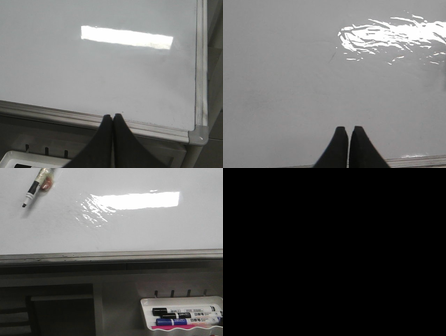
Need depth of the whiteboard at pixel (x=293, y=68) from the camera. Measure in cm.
28.5 centimetres
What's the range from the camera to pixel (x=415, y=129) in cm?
26.5 centimetres
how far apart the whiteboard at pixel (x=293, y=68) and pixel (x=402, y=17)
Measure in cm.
16.0 centimetres
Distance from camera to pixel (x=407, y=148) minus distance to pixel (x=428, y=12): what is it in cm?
-4.5 centimetres
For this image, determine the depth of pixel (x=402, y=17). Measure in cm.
30.4 centimetres
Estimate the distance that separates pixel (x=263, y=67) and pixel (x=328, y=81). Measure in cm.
8.1 centimetres
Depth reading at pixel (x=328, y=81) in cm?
27.9 centimetres
